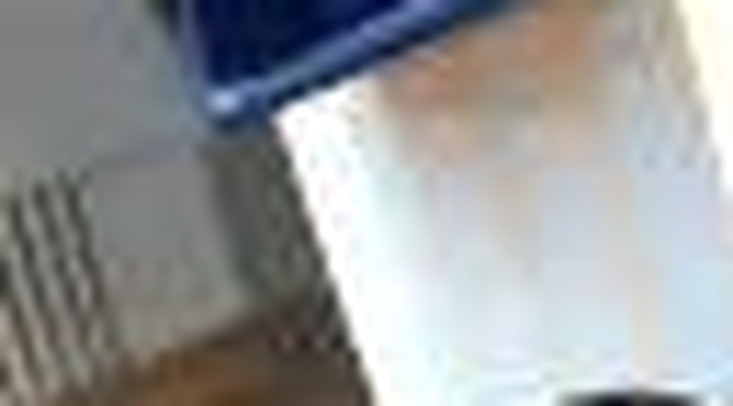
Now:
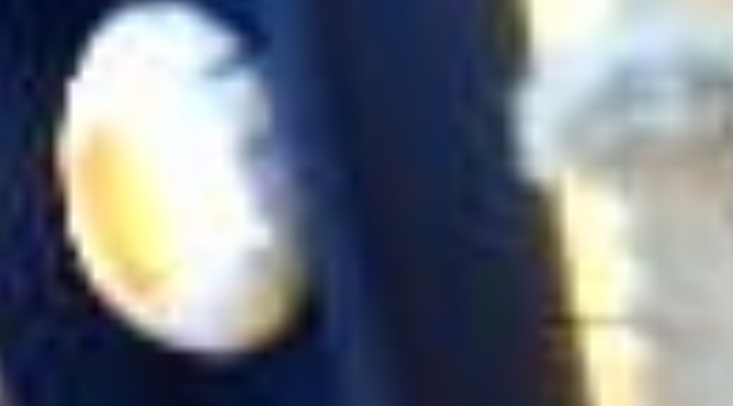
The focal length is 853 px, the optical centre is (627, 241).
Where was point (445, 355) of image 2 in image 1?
out of view
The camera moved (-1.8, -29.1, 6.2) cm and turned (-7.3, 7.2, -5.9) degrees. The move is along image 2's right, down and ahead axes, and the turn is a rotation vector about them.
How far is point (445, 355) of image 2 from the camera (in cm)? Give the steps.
Match in image 1: out of view, so can't triangulate
Estimated depth ≈ 19.7 cm
